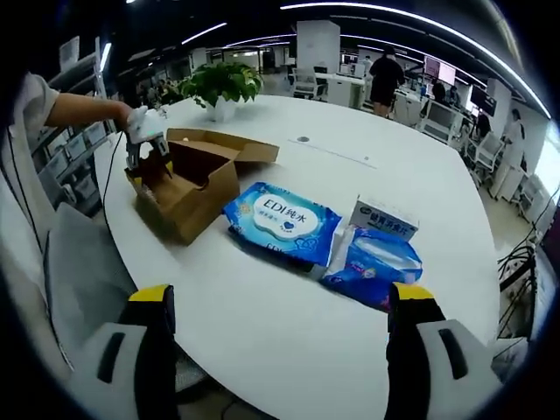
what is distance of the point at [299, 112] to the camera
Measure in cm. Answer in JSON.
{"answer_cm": 80.7}
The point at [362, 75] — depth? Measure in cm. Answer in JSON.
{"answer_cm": 379.7}
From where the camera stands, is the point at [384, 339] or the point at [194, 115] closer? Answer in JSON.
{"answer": "point at [384, 339]"}
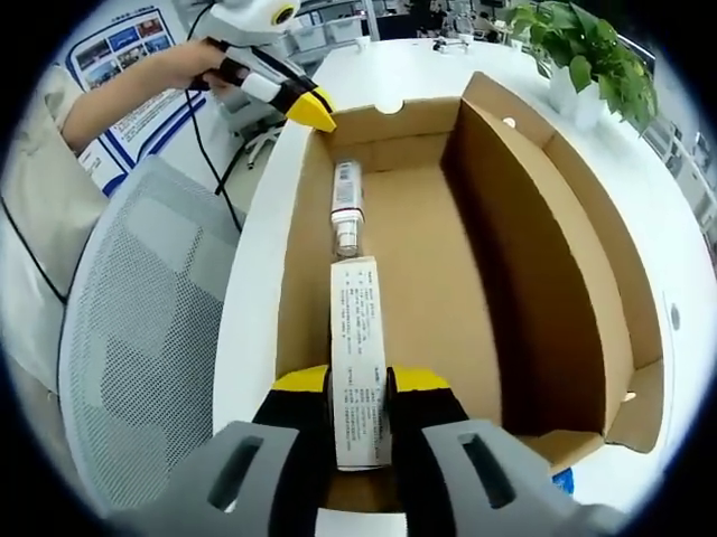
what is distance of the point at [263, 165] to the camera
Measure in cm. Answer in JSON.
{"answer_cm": 170.3}
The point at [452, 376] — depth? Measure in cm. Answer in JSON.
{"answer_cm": 14.8}
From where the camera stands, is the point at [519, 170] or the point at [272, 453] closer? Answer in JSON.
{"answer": "point at [272, 453]"}
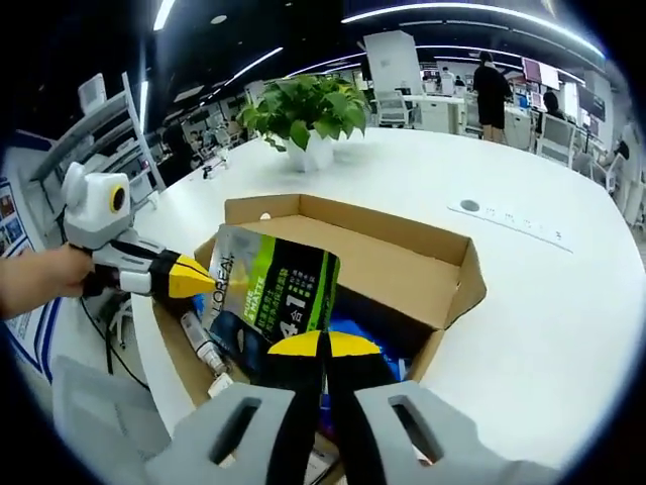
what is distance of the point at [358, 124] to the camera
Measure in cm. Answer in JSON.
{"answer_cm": 51.0}
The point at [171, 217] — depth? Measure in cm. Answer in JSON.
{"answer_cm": 67.3}
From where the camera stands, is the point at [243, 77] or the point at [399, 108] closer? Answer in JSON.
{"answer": "point at [399, 108]"}
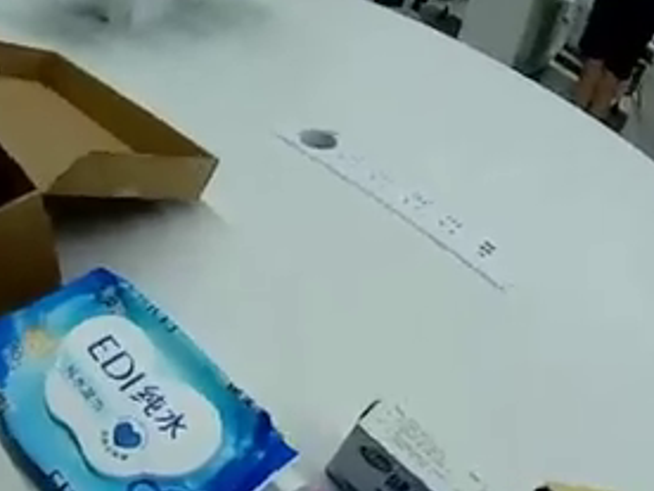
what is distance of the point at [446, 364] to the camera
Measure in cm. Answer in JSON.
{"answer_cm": 35.6}
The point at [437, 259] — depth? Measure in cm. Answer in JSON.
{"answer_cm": 43.7}
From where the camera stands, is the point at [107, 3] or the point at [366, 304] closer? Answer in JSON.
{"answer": "point at [366, 304]"}
